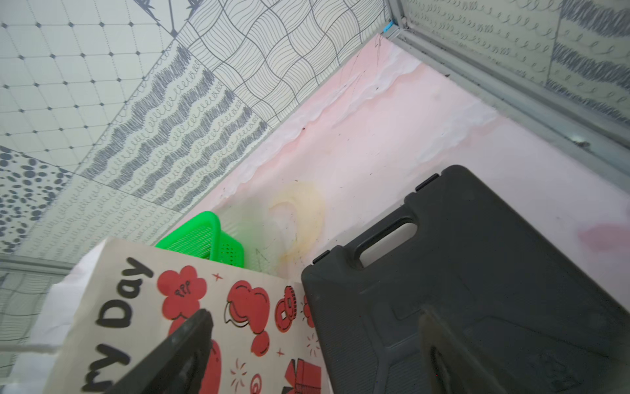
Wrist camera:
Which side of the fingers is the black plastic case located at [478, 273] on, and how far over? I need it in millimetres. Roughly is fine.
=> right: 142
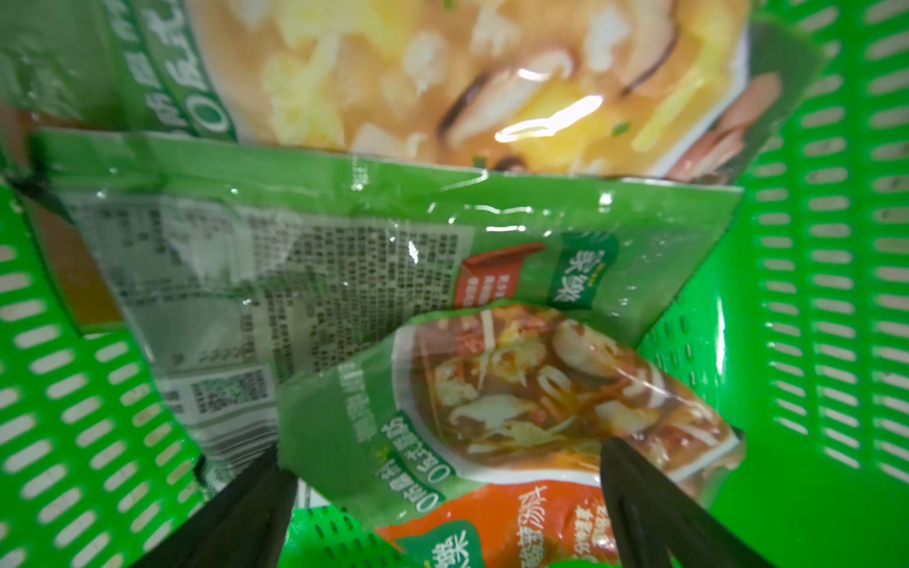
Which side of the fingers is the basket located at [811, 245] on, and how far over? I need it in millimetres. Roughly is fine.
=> right: 117
